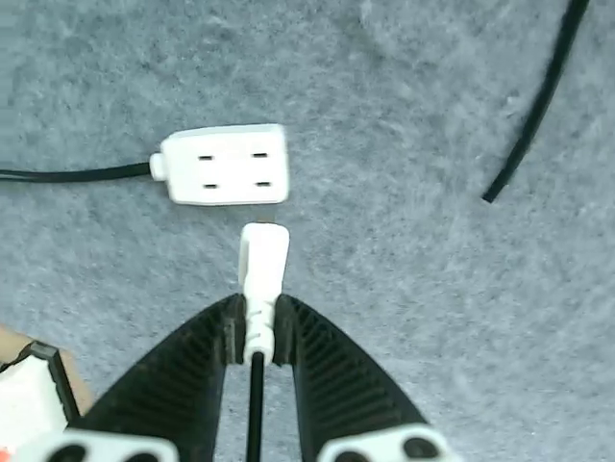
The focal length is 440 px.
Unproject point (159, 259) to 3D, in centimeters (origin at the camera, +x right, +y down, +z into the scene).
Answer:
(-7.2, 1.6, 22.4)

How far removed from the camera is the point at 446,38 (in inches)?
7.22

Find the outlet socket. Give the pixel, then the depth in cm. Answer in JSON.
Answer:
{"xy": [224, 165], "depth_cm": 19.1}

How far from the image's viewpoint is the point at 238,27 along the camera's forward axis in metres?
0.190

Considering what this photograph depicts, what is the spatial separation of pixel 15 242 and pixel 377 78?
0.657 ft

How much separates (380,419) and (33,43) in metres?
0.212

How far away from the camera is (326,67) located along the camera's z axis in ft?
0.636

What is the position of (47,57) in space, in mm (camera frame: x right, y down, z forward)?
(-114, -77, 197)

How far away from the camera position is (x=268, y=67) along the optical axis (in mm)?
195

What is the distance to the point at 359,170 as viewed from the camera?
0.665ft

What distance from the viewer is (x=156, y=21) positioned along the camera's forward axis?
19.1 centimetres

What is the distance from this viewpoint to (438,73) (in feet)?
0.613

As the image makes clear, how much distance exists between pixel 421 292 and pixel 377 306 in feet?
0.079

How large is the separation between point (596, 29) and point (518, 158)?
0.059 m

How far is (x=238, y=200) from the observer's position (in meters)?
0.199
